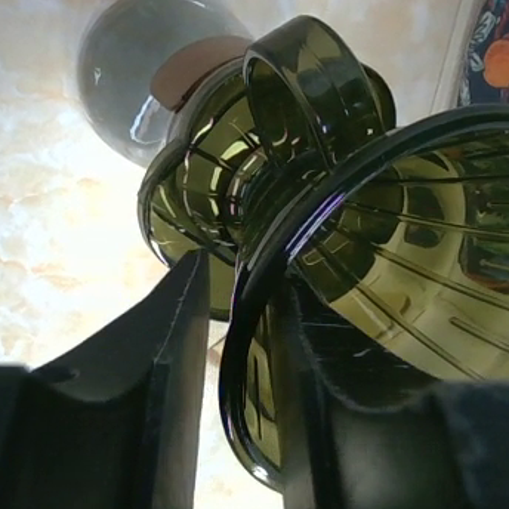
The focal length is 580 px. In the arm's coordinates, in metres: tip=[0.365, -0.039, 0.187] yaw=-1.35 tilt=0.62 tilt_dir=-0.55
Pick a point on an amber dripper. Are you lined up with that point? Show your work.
Amber dripper: pixel (447, 231)
Where the gripper would land if lowered straight down: (197, 227)
Gap right in the image ≈ 0.065 m
Gap up in the image ≈ -0.001 m
Image right, in the arm's axes = (cos(yaw), sin(yaw)) = (cos(-1.35), sin(-1.35)) = (0.219, -0.976)
Image up, in the arm's axes = (-sin(yaw), cos(yaw)) = (0.976, 0.219)
Move = gap right × image right + gap up × image up = 0.065 × (0.219, -0.976) + (-0.001) × (0.976, 0.219) = (0.013, -0.064) m
Target = tip + move = (0.365, -0.039) + (0.013, -0.064) = (0.378, -0.103) m
Distance to move = √(0.013² + (-0.064)²) = 0.065 m
Lined up (within 0.02 m)? 0.065 ≥ 0.02, so no
